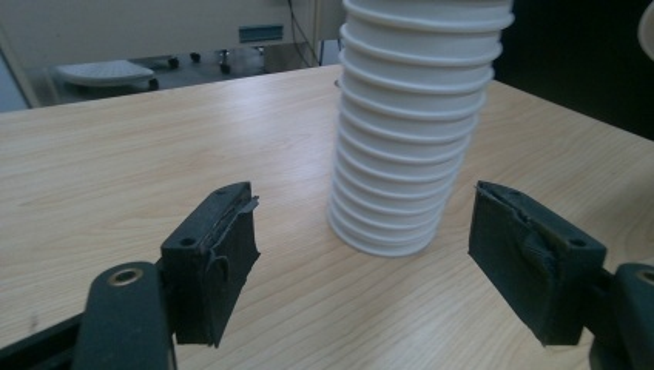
distance from camera to the wooden table at (116, 171) (mm) = 294
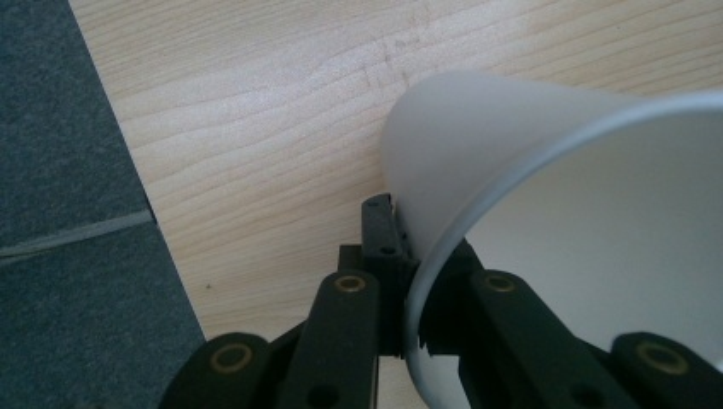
distance from camera to the white cup at (589, 222) (mm) = 139
